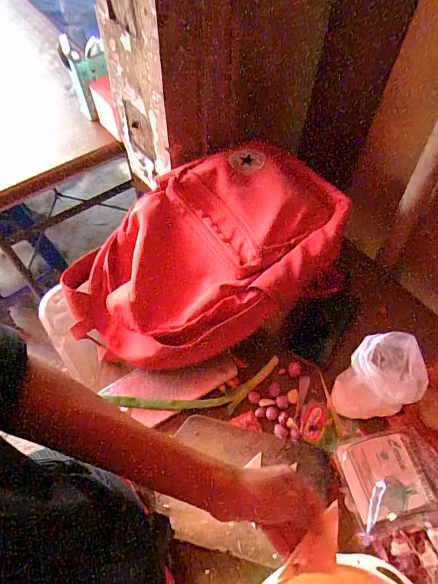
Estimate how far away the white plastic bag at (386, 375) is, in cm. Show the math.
Edges: (334, 382), (428, 381)
Actual size: about 14.0 cm
Apparent size = sqrt((428 - 334)^2 + (382 - 381)^2) = 94 px
Focal length: about 400 px
Distance from the camera = focal length * actual size / apparent size = 400 * 14.0 / 94 = 59.6 cm
